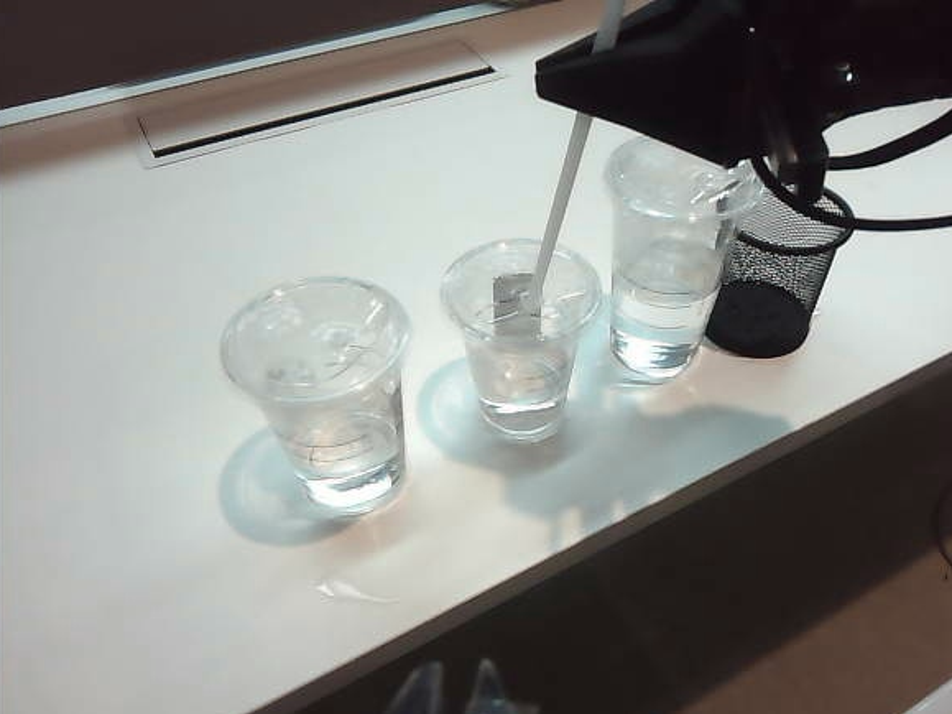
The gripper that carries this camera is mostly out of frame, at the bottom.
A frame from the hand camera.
distance gripper fingertips→the small cup at (x=522, y=338)?
A. 23 cm
B. 34 cm
C. 16 cm
Answer: B
